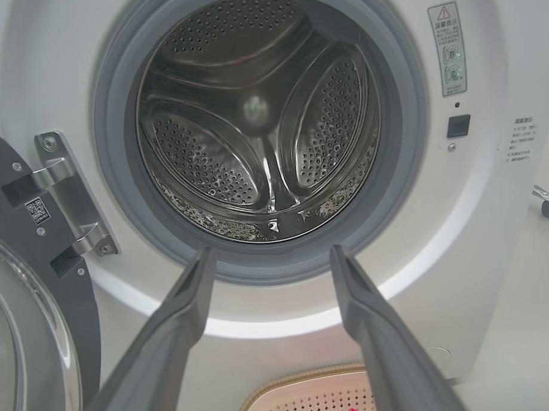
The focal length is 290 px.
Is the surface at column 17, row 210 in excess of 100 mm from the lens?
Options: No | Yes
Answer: Yes
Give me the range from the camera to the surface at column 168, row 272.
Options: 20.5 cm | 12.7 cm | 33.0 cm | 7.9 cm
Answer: 33.0 cm
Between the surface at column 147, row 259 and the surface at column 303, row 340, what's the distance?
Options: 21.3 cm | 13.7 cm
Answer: 21.3 cm
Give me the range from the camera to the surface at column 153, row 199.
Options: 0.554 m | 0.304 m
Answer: 0.304 m
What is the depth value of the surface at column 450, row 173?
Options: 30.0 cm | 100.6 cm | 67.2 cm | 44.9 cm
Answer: 30.0 cm
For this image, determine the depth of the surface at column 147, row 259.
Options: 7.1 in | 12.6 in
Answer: 12.6 in
